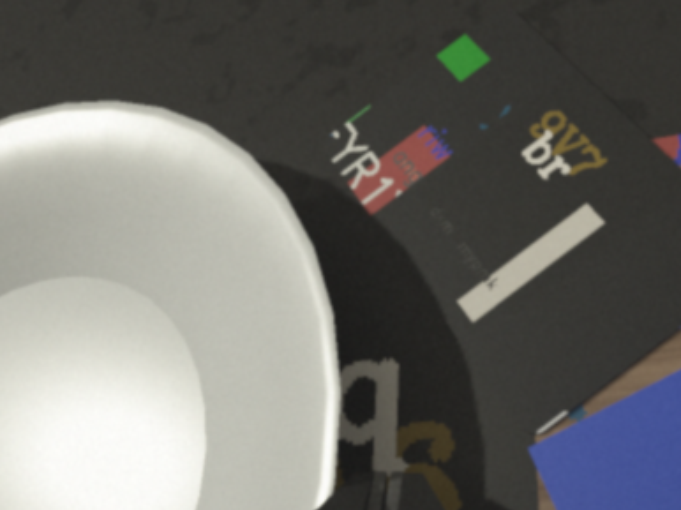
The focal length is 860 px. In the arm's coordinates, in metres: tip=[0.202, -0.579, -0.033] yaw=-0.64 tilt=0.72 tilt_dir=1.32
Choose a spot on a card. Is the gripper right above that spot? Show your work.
Card: pixel (538, 217)
Where the gripper would land if lowered vertically: (408, 499)
Error right in the picture ~ 0.026 m
Error up in the picture ~ 0.052 m
Picture right, in the arm's axes = (cos(yaw), sin(yaw)) = (cos(-0.64), sin(-0.64)) = (0.802, -0.597)
Picture up, in the arm's axes = (-sin(yaw), cos(yaw)) = (0.597, 0.802)
Move = error right * picture right + error up * picture up = 0.026 * (0.802, -0.597) + 0.052 * (0.597, 0.802) = (0.052, 0.026) m
Goal = tip + move = (0.202, -0.579) + (0.052, 0.026) = (0.254, -0.553) m
Distance to move = sqrt(0.052**2 + 0.026**2) = 0.058 m
Lined up (within 0.02 m)? 0.058 >= 0.02, so no
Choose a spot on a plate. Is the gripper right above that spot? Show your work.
Plate: pixel (53, 406)
Where the gripper would land if lowered vertically: (408, 499)
Error right in the picture ~ -0.080 m
Error up in the picture ~ 0.022 m
Picture right, in the arm's axes = (cos(yaw), sin(yaw)) = (cos(-0.64), sin(-0.64)) = (0.802, -0.597)
Picture up, in the arm's axes = (-sin(yaw), cos(yaw)) = (0.597, 0.802)
Move = error right * picture right + error up * picture up = -0.080 * (0.802, -0.597) + 0.022 * (0.597, 0.802) = (-0.051, 0.065) m
Goal = tip + move = (0.202, -0.579) + (-0.051, 0.065) = (0.151, -0.514) m
Distance to move = sqrt((-0.051)**2 + 0.065**2) = 0.083 m
Lined up (within 0.02 m)? 0.083 >= 0.02, so no
